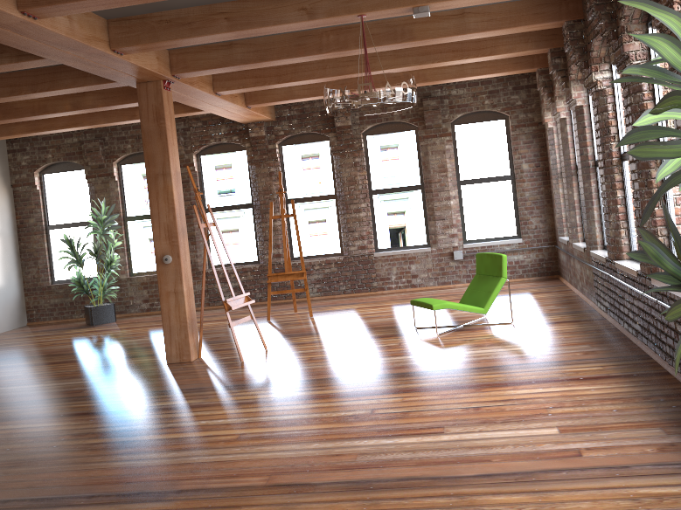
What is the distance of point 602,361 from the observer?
643cm

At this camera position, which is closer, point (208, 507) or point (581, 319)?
point (208, 507)

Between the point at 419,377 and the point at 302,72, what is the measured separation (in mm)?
4573

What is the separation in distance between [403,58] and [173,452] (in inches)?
231

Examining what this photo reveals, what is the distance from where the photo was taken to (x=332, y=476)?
441 cm

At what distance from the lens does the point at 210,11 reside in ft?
21.9

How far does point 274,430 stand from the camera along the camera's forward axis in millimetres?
5463

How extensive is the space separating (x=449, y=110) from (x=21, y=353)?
7.41 metres

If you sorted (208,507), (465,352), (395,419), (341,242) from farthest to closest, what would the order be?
(341,242), (465,352), (395,419), (208,507)

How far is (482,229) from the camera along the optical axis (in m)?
12.8

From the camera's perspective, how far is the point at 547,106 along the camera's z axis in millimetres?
11846

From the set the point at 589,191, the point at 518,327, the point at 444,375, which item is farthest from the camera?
the point at 589,191

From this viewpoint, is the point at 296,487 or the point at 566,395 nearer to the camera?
the point at 296,487

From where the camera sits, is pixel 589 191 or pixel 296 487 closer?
pixel 296 487

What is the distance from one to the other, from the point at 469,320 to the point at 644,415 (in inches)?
171

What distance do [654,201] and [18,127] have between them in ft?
37.2

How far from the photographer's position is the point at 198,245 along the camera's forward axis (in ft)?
44.2

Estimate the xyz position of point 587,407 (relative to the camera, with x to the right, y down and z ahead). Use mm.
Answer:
(1641, 1012, 5197)

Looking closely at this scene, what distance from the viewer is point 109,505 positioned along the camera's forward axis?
4353 mm

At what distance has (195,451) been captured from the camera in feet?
17.0

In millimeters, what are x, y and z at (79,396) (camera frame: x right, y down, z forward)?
(-2427, 1319, 7320)

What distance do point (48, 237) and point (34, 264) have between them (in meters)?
0.52

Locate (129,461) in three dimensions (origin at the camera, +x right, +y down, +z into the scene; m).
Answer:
(-1.37, 1.34, 5.12)
